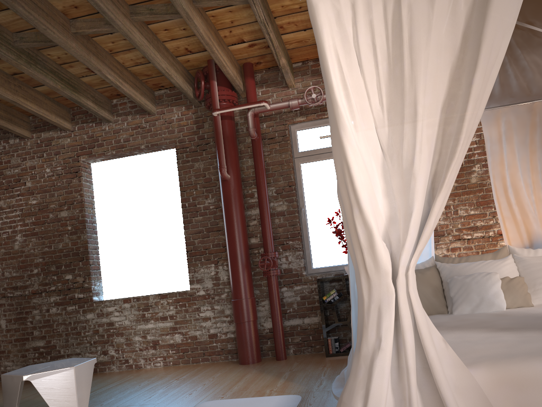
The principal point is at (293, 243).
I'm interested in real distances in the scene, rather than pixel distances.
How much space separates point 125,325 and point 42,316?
1.16 m

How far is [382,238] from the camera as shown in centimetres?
184

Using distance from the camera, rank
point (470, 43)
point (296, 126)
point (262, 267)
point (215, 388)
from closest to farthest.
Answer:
1. point (470, 43)
2. point (215, 388)
3. point (262, 267)
4. point (296, 126)

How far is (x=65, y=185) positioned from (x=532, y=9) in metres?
5.40

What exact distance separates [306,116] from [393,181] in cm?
382

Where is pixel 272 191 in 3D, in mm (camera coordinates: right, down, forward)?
(-260, -613, 5476)

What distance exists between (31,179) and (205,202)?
2405 mm

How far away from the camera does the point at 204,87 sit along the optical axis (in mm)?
5210

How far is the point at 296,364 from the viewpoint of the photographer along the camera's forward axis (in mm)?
4799

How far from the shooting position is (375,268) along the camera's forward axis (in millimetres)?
1764

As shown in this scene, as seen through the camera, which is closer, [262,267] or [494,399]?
[494,399]

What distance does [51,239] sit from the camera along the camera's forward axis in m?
5.98

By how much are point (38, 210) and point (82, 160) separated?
86 cm

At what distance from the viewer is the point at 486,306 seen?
331 centimetres

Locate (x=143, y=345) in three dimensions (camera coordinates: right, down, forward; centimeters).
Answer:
(-184, 123, 569)

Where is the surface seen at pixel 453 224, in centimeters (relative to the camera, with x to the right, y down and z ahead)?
(174, -21, 510)

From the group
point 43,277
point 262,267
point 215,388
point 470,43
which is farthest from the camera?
point 43,277

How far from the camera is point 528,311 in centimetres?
311

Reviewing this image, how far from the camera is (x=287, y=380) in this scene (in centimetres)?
416

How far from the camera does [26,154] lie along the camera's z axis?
608 cm

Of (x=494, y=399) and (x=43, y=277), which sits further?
(x=43, y=277)

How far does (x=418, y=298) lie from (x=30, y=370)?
2871 mm

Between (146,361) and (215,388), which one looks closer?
(215,388)
